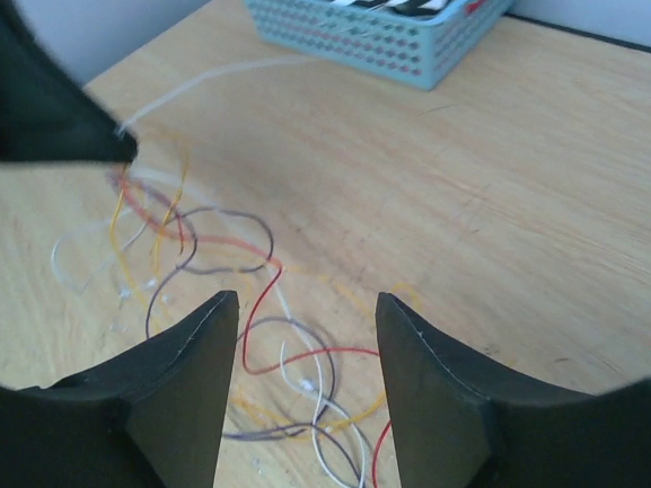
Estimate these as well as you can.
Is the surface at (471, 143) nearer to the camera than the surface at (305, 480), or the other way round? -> surface at (305, 480)
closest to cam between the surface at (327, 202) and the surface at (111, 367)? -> surface at (111, 367)
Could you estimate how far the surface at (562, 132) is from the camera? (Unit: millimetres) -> 405
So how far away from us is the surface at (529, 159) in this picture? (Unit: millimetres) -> 396
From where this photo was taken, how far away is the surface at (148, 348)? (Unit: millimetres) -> 92
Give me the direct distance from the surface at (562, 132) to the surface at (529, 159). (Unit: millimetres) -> 44
